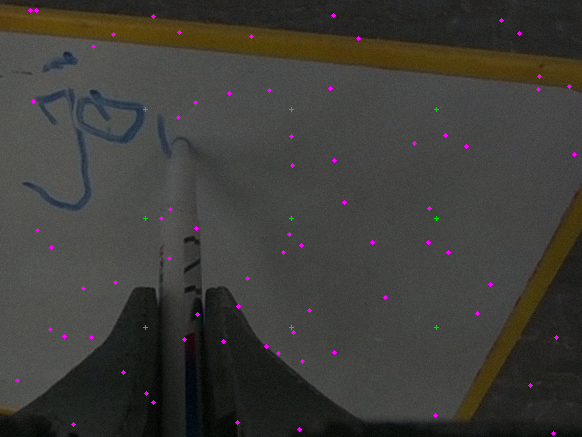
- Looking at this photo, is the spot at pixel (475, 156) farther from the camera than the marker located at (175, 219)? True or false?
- True
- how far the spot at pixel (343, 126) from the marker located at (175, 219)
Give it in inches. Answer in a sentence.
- I'd say 2.1 inches.
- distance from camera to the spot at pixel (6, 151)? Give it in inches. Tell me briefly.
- 7.4 inches or so.
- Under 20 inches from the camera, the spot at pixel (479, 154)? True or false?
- True
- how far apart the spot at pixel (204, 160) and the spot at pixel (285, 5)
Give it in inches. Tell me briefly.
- 7.4 inches
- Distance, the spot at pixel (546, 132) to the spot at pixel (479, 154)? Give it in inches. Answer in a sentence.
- The distance is about 0.6 inches.
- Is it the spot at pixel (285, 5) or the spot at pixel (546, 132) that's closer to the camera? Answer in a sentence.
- The spot at pixel (546, 132) is closest.
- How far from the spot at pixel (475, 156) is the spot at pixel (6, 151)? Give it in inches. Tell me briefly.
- roughly 5.3 inches
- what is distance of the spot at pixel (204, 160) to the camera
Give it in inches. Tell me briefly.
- Looks like 7.4 inches.
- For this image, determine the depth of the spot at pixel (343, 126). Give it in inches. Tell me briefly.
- Maybe 7.0 inches.
